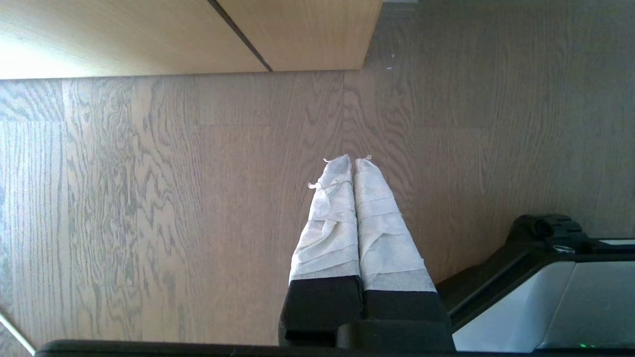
What's the camera's distance to the wood floor at (x=149, y=198) in inches?
23.9

Check whether the distance from the camera to the spot at pixel (x=243, y=44) is below 9 inches. True or false?
False

If I'm looking through this camera, how far away is the spot at pixel (x=417, y=96) in inches?
22.4

Less than 10 inches from the camera: is that where the spot at pixel (x=490, y=200) is? True or false?
False

